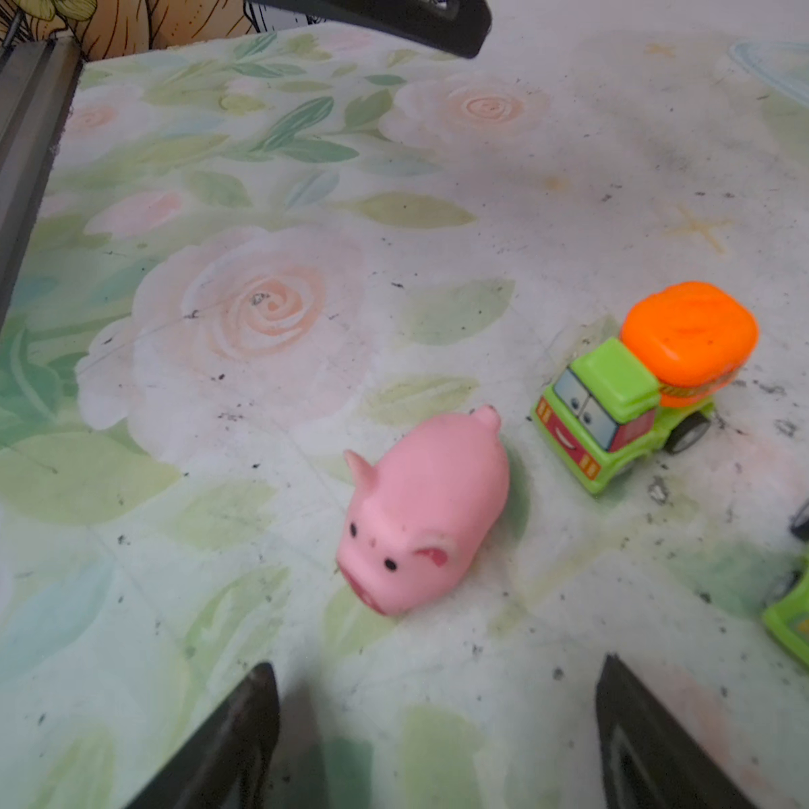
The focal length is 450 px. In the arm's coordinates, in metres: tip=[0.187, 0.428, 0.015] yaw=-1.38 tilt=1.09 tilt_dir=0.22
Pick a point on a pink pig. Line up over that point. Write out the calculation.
Pink pig: pixel (429, 501)
Spot straight below the gripper: (434, 692)
Error right in the picture ~ 0.001 m
Error up in the picture ~ 0.030 m
Picture right, in the arm's axes = (cos(yaw), sin(yaw)) = (cos(-1.38), sin(-1.38)) = (0.190, -0.982)
Picture up, in the arm's axes = (-sin(yaw), cos(yaw)) = (0.982, 0.190)
Move = error right * picture right + error up * picture up = 0.001 * (0.190, -0.982) + 0.030 * (0.982, 0.190) = (0.030, 0.005) m
Target = tip + move = (0.187, 0.428) + (0.030, 0.005) = (0.217, 0.433) m
Length of the move = sqrt(0.030**2 + 0.005**2) = 0.030 m
Lined up already (within 0.02 m)? 0.030 >= 0.02, so no
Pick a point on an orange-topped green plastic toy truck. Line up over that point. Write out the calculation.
Orange-topped green plastic toy truck: pixel (631, 402)
Spot straight below the gripper: (434, 692)
Error right in the picture ~ 0.048 m
Error up in the picture ~ 0.051 m
Picture right, in the arm's axes = (cos(yaw), sin(yaw)) = (cos(-1.38), sin(-1.38)) = (0.190, -0.982)
Picture up, in the arm's axes = (-sin(yaw), cos(yaw)) = (0.982, 0.190)
Move = error right * picture right + error up * picture up = 0.048 * (0.190, -0.982) + 0.051 * (0.982, 0.190) = (0.059, -0.037) m
Target = tip + move = (0.187, 0.428) + (0.059, -0.037) = (0.246, 0.391) m
Length of the move = sqrt(0.059**2 + (-0.037)**2) = 0.070 m
Lined up already (within 0.02 m)? 0.070 >= 0.02, so no
